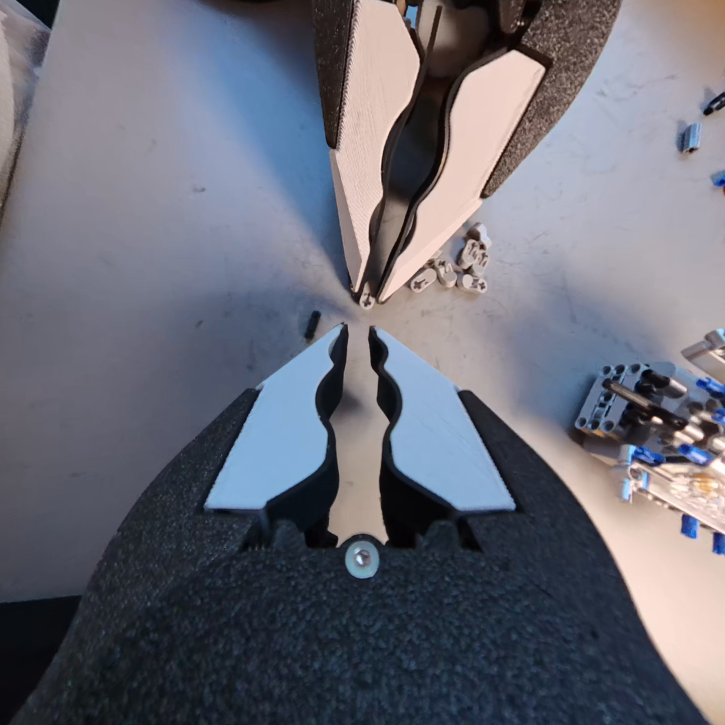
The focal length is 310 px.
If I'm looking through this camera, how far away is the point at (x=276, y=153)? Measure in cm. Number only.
17.0
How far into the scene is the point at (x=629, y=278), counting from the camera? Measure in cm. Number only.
18.3
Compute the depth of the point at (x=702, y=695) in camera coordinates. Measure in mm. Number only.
165
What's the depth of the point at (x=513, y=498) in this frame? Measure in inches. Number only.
2.6
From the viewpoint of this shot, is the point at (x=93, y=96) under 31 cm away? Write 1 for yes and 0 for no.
1
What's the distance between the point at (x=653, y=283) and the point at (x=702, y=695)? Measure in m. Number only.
0.228
